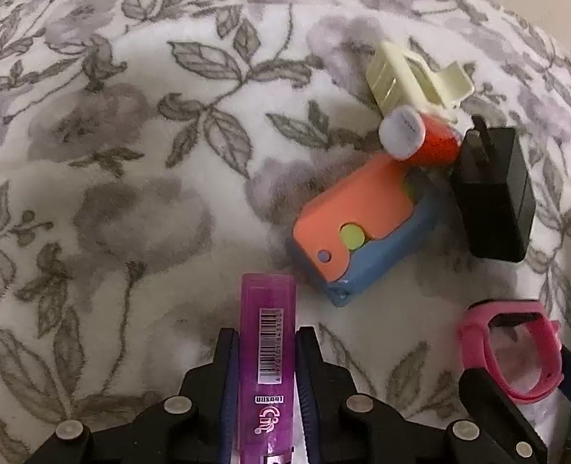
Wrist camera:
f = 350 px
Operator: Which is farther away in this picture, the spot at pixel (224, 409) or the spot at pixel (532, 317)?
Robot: The spot at pixel (532, 317)
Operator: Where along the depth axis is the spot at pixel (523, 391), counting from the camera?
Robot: 13.7 centimeters
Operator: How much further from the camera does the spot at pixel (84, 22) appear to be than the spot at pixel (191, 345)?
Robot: 5.9 centimeters
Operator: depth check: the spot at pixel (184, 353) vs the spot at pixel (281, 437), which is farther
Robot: The spot at pixel (184, 353)
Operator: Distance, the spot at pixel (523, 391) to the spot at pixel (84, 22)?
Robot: 35.9 centimeters
